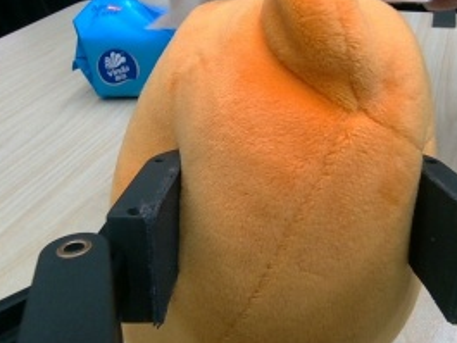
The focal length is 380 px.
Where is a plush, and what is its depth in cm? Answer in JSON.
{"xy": [285, 97], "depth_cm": 7.7}
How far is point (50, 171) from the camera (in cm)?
25.3
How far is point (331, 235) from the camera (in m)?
0.074
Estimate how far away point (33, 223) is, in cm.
21.6
